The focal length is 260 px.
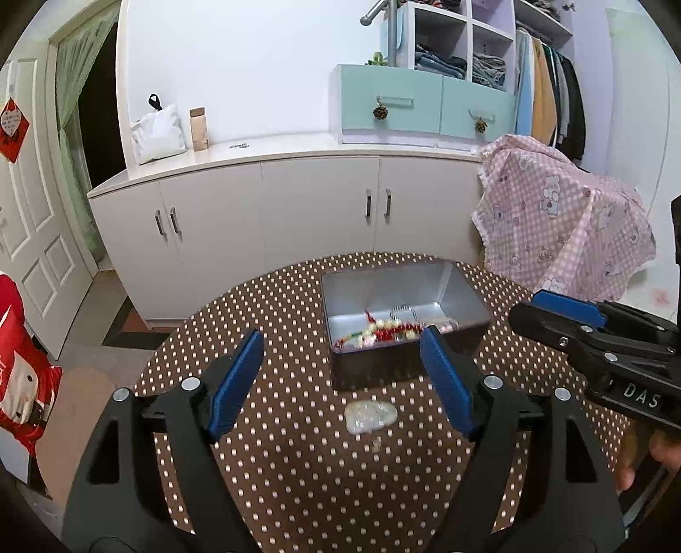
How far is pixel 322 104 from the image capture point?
1.047 metres

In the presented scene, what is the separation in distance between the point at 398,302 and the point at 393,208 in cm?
65.8

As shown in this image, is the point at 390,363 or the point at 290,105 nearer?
the point at 390,363

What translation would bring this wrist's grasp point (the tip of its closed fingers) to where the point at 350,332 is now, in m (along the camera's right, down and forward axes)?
(0.010, 0.038, 0.137)

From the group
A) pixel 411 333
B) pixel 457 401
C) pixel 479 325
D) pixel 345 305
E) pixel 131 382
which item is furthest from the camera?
pixel 131 382

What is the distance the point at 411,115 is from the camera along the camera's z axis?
0.801m

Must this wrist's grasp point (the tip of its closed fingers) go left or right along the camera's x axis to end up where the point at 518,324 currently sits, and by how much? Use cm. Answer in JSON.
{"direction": "right", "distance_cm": 9.5}

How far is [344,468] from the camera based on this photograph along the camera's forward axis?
6.10 inches

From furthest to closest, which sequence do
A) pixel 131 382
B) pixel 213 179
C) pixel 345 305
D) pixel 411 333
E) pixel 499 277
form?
pixel 131 382 → pixel 213 179 → pixel 499 277 → pixel 345 305 → pixel 411 333

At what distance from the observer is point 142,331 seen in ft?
3.454

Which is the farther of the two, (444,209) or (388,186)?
(444,209)

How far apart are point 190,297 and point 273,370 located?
95.9 centimetres

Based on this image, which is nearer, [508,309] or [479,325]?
[479,325]

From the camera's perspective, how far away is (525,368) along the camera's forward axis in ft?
0.709

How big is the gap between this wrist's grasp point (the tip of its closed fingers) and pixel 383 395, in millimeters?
121

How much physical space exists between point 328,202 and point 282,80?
2.177 feet

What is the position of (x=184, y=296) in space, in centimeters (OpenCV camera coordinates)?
(-67.4, 14.4, 98.4)

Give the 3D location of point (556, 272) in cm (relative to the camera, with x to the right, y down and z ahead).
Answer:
(58.3, 2.5, 54.3)

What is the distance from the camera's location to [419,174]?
832 mm

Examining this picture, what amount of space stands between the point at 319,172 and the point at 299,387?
696mm

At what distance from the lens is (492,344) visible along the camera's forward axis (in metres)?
0.251

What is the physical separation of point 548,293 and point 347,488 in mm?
200

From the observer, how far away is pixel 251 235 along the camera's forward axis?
0.875 m

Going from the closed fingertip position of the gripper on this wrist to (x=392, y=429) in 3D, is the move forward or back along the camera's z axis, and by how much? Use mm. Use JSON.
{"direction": "forward", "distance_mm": 52}

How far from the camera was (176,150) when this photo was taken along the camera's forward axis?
96.2 cm

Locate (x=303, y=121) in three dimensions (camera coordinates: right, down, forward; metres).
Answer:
(-0.175, -0.650, 1.081)

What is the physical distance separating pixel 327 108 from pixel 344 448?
1.235m
